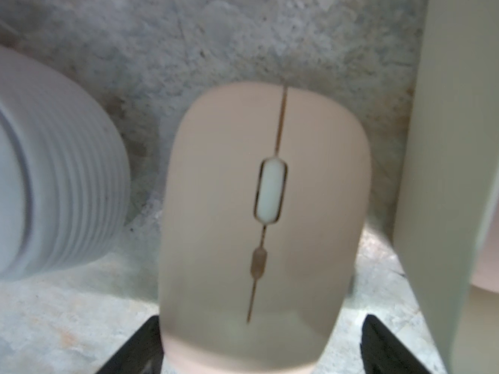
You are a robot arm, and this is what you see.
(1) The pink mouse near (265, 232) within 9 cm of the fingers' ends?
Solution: Yep.
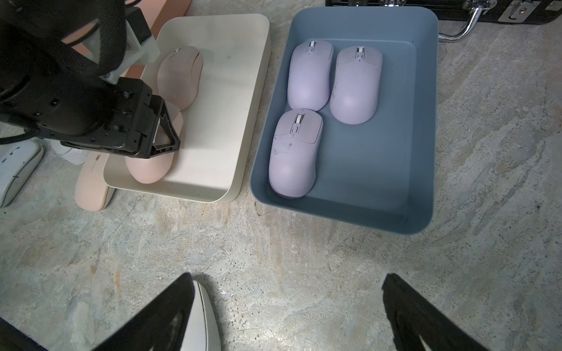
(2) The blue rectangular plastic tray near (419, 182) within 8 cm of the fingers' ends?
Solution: Nope.
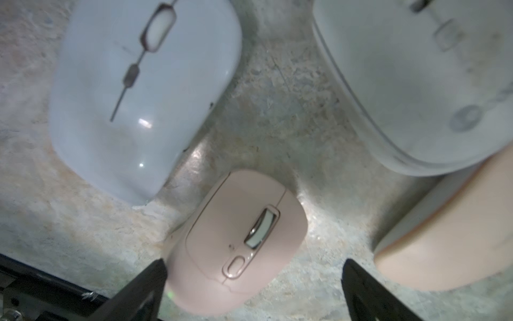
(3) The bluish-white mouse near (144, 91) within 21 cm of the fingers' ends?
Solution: Yep.
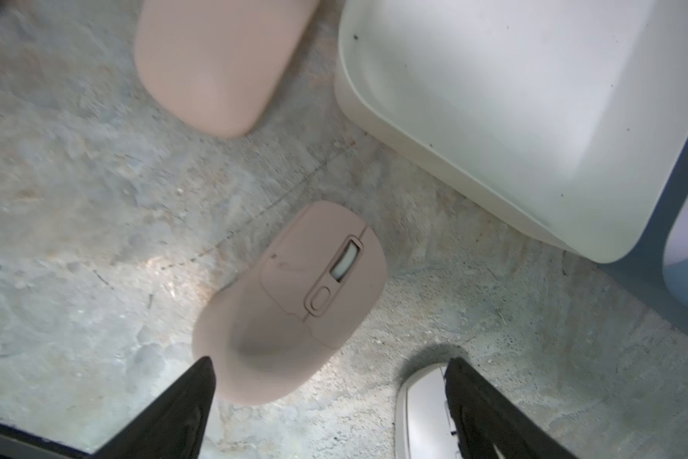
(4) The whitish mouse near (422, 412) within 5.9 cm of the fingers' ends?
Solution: Nope.
